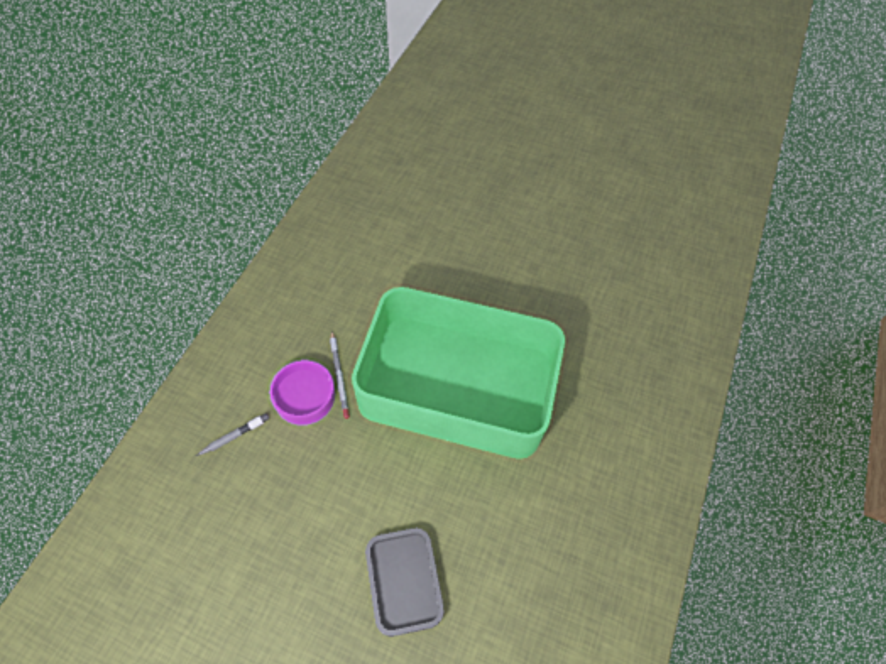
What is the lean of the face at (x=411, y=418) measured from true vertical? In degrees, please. 0
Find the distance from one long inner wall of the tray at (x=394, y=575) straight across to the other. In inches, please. 2
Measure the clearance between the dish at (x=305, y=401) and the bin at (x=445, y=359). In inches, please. 1
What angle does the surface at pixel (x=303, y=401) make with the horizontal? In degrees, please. 0
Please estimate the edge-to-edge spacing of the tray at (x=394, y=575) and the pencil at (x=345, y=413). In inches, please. 6
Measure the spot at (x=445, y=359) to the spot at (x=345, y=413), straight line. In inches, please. 5
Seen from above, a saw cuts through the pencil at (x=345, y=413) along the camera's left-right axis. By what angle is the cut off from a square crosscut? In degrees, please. 16
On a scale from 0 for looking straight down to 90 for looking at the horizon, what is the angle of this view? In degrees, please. 30
